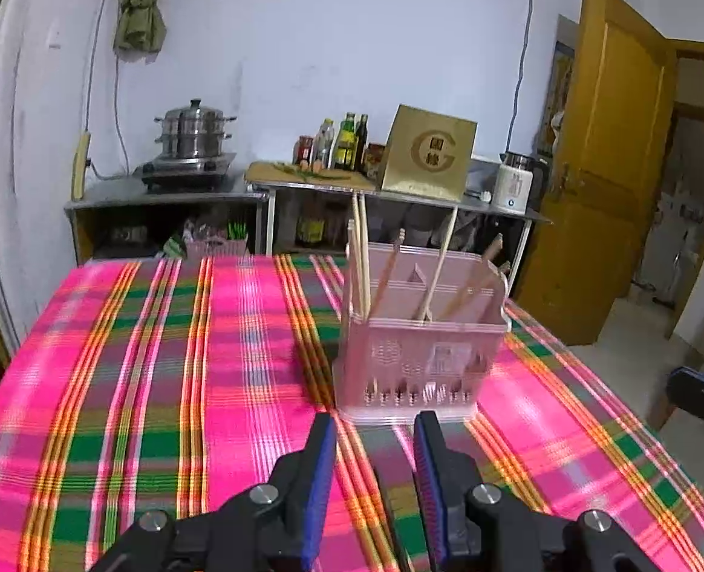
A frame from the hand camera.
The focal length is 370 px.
Seen from the camera, the tabletop at (136, 395) lies at a depth of 0.313 m.
Along the camera's viewing axis, the pink utensil basket at (418, 359) is 0.310 m out.
Measured from the camera, point (568, 289) is 1.671 m away.
